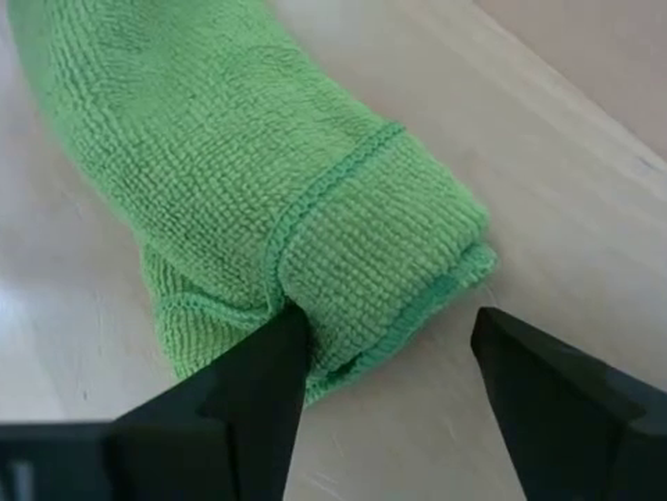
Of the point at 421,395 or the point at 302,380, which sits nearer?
the point at 302,380

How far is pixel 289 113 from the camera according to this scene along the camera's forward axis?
4.80 inches

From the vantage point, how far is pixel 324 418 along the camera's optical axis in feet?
0.41

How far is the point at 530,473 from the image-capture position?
7.8 centimetres

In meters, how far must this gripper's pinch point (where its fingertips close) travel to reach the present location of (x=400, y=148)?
0.04

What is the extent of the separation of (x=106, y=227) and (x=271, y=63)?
0.09 meters

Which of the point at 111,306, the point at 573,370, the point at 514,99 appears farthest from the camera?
the point at 111,306

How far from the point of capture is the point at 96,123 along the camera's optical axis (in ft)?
0.42

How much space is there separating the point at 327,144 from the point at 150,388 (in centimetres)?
10.1

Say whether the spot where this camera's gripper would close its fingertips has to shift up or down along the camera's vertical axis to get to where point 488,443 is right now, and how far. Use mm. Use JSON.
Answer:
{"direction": "down", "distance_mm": 28}

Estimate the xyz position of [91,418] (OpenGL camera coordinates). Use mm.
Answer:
(-85, -59, -163)

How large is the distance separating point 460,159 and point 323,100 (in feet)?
0.13

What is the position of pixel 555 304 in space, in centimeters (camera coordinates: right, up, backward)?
(5.2, -1.3, -10.3)

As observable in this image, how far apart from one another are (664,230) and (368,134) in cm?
7.2

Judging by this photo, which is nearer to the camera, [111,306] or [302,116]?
[302,116]

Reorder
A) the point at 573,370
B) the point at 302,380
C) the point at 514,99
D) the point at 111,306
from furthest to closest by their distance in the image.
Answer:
the point at 111,306
the point at 514,99
the point at 302,380
the point at 573,370

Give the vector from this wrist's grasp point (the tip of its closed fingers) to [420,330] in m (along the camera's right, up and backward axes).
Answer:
(0.005, -0.002, -0.006)

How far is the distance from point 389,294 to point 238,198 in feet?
0.15

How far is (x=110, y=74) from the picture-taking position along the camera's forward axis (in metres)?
0.13

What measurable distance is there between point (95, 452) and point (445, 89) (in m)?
0.12

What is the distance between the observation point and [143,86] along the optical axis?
5.16 inches

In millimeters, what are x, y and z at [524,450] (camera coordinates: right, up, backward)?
(35, -36, -80)

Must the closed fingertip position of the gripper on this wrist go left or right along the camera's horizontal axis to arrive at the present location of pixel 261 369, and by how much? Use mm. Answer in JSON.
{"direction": "left", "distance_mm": 28}

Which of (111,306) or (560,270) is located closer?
(560,270)

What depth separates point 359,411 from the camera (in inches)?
4.74

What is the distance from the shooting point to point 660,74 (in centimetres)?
10.0

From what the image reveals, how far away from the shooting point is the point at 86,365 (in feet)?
0.55
